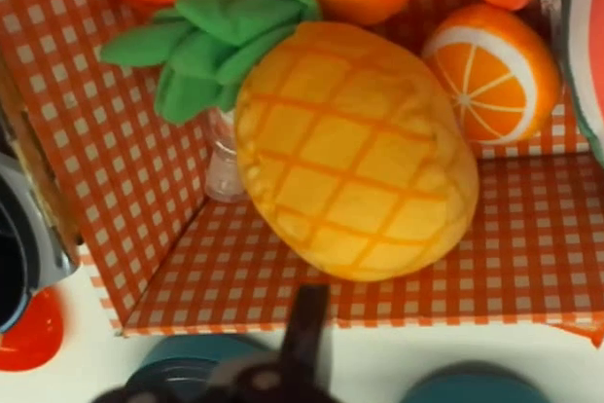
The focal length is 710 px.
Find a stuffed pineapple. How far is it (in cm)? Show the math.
Location: (358, 164)
Edges: (243, 182), (385, 41)
Span in the image = √((385 − 243)² + (182 − 41)²) = 200 px
True span ≈ 7.1 cm
Distance = focal length × true span / span in the image = 710 × 7.1 / 200 = 25.2 cm
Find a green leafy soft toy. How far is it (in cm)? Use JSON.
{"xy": [210, 35], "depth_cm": 25.7}
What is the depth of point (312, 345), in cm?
12.9
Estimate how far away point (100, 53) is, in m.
0.277
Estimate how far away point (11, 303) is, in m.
0.340
